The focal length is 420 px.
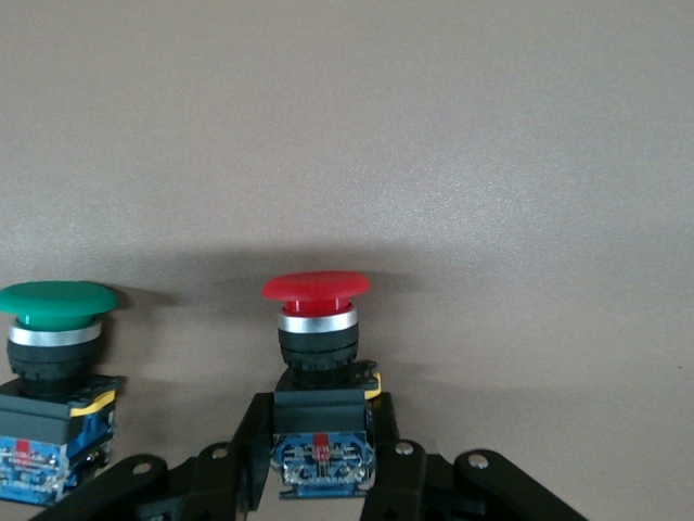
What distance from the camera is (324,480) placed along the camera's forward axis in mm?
151

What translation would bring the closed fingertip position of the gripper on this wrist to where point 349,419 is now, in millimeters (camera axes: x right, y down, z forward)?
(11, -3, -14)

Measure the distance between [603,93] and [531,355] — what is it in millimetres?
107

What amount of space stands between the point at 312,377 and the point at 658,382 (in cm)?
13.9

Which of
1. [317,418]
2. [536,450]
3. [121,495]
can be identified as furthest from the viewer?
[536,450]

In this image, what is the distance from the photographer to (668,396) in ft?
0.550

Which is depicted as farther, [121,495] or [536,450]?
[536,450]

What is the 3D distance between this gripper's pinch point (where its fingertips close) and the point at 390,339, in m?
0.040

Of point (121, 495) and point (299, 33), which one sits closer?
point (121, 495)

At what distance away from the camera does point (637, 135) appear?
16.2cm

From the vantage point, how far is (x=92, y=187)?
174 mm

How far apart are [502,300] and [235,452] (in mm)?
113

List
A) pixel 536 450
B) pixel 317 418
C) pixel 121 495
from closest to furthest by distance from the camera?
1. pixel 121 495
2. pixel 317 418
3. pixel 536 450

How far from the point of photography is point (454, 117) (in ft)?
0.543

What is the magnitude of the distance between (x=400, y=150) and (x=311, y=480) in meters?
0.129

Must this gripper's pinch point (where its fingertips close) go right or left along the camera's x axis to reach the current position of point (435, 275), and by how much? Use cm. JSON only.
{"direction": "right", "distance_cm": 4.5}

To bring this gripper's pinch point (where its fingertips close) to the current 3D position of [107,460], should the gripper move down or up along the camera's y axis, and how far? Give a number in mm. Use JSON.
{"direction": "down", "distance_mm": 26}

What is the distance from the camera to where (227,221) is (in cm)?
17.2

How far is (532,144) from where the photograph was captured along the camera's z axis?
0.540 ft

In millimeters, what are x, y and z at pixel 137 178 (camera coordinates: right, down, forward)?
(-88, -35, 173)

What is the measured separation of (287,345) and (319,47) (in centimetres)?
11.7

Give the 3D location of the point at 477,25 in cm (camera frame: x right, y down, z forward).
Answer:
(5.0, -9.3, 16.3)

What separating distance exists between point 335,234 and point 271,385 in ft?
0.225

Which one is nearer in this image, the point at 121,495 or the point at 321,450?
the point at 121,495

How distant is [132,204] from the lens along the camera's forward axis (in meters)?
0.174

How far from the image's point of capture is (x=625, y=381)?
0.552 feet

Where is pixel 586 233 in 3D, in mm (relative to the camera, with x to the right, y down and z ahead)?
(94, -11, 166)
